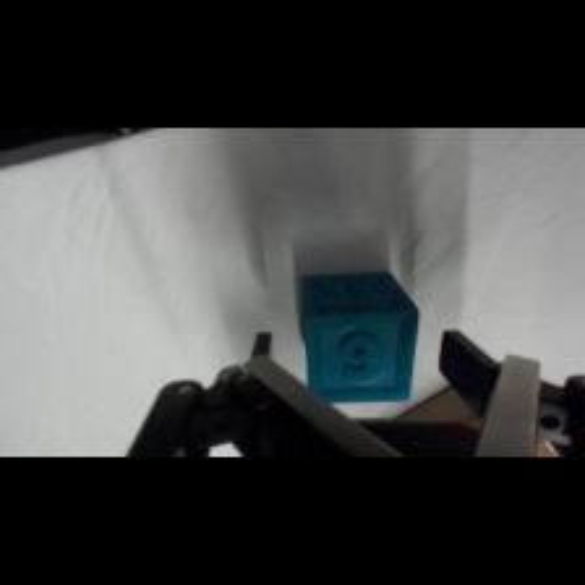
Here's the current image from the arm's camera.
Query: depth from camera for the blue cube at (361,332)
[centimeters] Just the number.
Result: 15.9
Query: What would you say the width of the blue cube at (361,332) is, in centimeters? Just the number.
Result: 5.5
